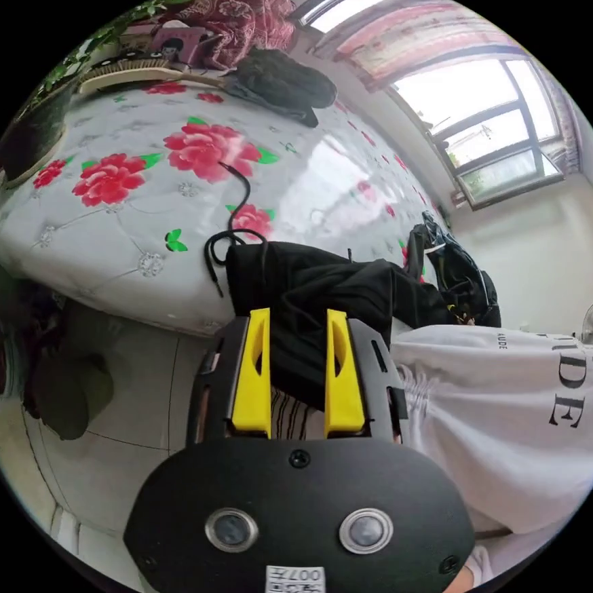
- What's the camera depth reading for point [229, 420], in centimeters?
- 5.9 cm
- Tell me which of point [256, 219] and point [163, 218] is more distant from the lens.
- Point [256, 219]
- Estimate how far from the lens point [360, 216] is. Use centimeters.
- 54.2 cm
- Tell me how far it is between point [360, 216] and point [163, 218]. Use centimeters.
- 51.5 cm
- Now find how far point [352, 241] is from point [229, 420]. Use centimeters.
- 48.3 cm
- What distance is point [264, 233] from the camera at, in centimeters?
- 32.1 cm
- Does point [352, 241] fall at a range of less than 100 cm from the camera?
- Yes
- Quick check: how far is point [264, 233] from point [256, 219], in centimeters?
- 3.1 cm
